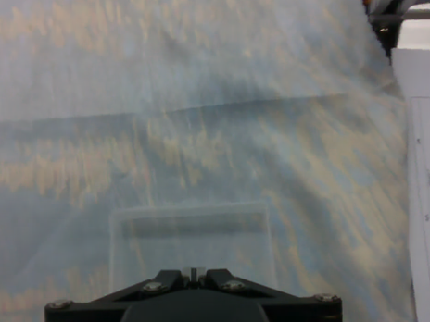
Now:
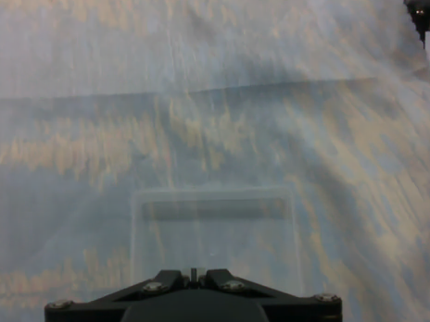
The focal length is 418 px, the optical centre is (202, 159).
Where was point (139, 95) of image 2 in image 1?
[118, 116]
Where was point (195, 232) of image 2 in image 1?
[174, 249]
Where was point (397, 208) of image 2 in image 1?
[370, 220]
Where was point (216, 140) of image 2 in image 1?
[193, 157]
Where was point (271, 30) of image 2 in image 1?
[245, 50]
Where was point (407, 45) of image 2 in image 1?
[374, 62]
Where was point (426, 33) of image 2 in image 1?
[392, 50]
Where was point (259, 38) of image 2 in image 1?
[233, 58]
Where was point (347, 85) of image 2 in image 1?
[318, 101]
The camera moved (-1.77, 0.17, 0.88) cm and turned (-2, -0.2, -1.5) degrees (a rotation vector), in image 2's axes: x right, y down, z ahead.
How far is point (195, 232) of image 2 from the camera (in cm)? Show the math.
Same point in image 1: (174, 249)
Lens distortion: small
Without the rotation = (174, 249) rotated by (2, 0.2, 1.5) degrees = (174, 233)
Disparity in x = 174 − 195 = -21 px
Pixels from centre = 174 − 202 = -28 px
Depth = (focal length × move right − pixels from centre × move ahead) / disparity = (418 × (-1.77) − (-28) × 0.88) / (-21) = (-739.86 − (-24.64)) / (-21) = -715.22 / (-21) = 34.1 cm
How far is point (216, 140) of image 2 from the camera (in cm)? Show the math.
Same point in image 1: (193, 157)
Lens distortion: small
Without the rotation = (193, 157) rotated by (2, 0.2, 1.5) degrees = (195, 142)
Disparity in x = 195 − 216 = -21 px
Pixels from centre = 195 − 202 = -7 px
Depth = (focal length × move right − pixels from centre × move ahead) / disparity = (418 × (-1.77) − (-7) × 0.88) / (-21) = (-739.86 − (-6.16)) / (-21) = -733.7 / (-21) = 34.9 cm
